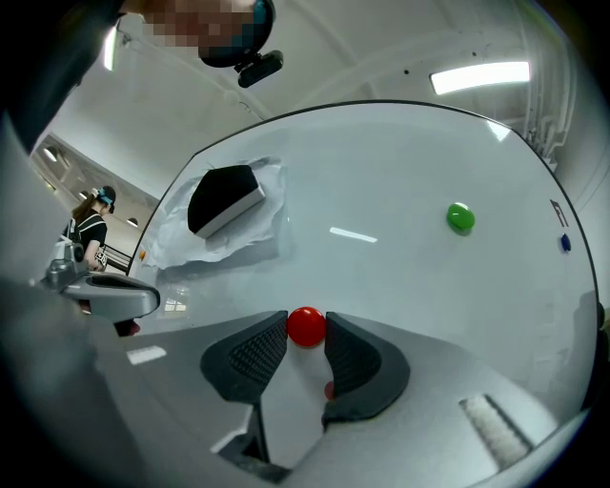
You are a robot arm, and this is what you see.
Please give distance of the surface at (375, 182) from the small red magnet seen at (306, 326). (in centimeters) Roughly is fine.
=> 16
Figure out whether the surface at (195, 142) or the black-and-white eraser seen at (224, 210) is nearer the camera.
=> black-and-white eraser seen at (224, 210)
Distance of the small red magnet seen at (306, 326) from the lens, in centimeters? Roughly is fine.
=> 11
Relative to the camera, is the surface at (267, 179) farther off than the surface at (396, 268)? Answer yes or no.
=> yes
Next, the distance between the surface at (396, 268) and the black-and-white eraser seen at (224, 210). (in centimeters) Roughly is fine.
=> 19
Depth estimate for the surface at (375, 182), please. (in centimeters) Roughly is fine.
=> 15
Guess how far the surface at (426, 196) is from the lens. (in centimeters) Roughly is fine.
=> 12
